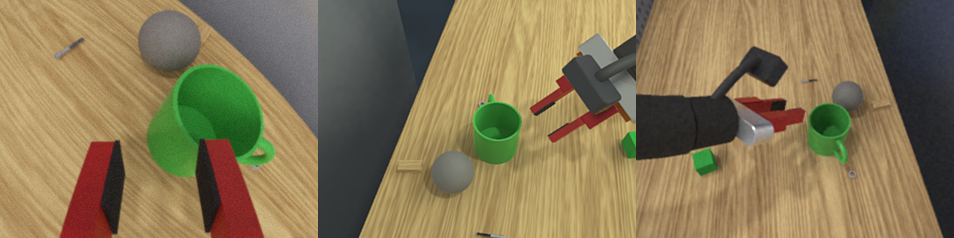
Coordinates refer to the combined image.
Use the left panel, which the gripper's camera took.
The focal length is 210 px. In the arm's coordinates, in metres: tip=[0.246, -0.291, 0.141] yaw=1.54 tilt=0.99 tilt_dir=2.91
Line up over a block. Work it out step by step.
Block: at (205, 32)
Where the gripper would land if lowered vertically: (129, 178)
Offset right in the picture ≈ 0.090 m
Offset up in the picture ≈ 0.185 m
Picture right, in the arm's axes = (cos(yaw), sin(yaw)) = (cos(1.54), sin(1.54)) = (0.031, 1.000)
Picture up, in the arm's axes = (-sin(yaw), cos(yaw)) = (-1.000, 0.031)
Move = offset right · picture right + offset up · picture up = 0.090 · (0.031, 1.000) + 0.185 · (-1.000, 0.031) = (-0.182, 0.096) m
New position = tip + move = (0.246, -0.291) + (-0.182, 0.096) = (0.064, -0.195) m
Distance to move = √((-0.182)² + 0.096²) = 0.206 m
Already lined up (within 0.02 m)? 0.206 ≥ 0.02, so no
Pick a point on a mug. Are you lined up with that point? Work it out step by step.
Mug: at (207, 117)
Where the gripper would land if lowered vertically: (129, 178)
Offset right in the picture ≈ 0.081 m
Offset up in the picture ≈ 0.065 m
Picture right, in the arm's axes = (cos(yaw), sin(yaw)) = (cos(1.54), sin(1.54)) = (0.031, 1.000)
Picture up, in the arm's axes = (-sin(yaw), cos(yaw)) = (-1.000, 0.031)
Move = offset right · picture right + offset up · picture up = 0.081 · (0.031, 1.000) + 0.065 · (-1.000, 0.031) = (-0.062, 0.083) m
New position = tip + move = (0.246, -0.291) + (-0.062, 0.083) = (0.184, -0.208) m
Distance to move = √((-0.062)² + 0.083²) = 0.104 m
Lined up (within 0.02 m)? 0.104 ≥ 0.02, so no
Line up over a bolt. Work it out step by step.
Bolt: at (68, 48)
Where the gripper would land if lowered vertically: (129, 178)
Offset right in the picture ≈ -0.073 m
Offset up in the picture ≈ 0.130 m
Picture right, in the arm's axes = (cos(yaw), sin(yaw)) = (cos(1.54), sin(1.54)) = (0.031, 1.000)
Picture up, in the arm's axes = (-sin(yaw), cos(yaw)) = (-1.000, 0.031)
Move = offset right · picture right + offset up · picture up = -0.073 · (0.031, 1.000) + 0.130 · (-1.000, 0.031) = (-0.132, -0.069) m
New position = tip + move = (0.246, -0.291) + (-0.132, -0.069) = (0.114, -0.360) m
Distance to move = √((-0.132)² + (-0.069)²) = 0.149 m
Already lined up (within 0.02 m)? 0.149 ≥ 0.02, so no
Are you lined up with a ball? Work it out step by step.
Ball: at (169, 41)
Where the gripper would land if lowered vertically: (129, 178)
Offset right in the picture ≈ 0.024 m
Offset up in the picture ≈ 0.113 m
Picture right, in the arm's axes = (cos(yaw), sin(yaw)) = (cos(1.54), sin(1.54)) = (0.031, 1.000)
Picture up, in the arm's axes = (-sin(yaw), cos(yaw)) = (-1.000, 0.031)
Move = offset right · picture right + offset up · picture up = 0.024 · (0.031, 1.000) + 0.113 · (-1.000, 0.031) = (-0.112, 0.028) m
New position = tip + move = (0.246, -0.291) + (-0.112, 0.028) = (0.134, -0.263) m
Distance to move = √((-0.112)² + 0.028²) = 0.115 m
Lined up (within 0.02 m)? 0.115 ≥ 0.02, so no
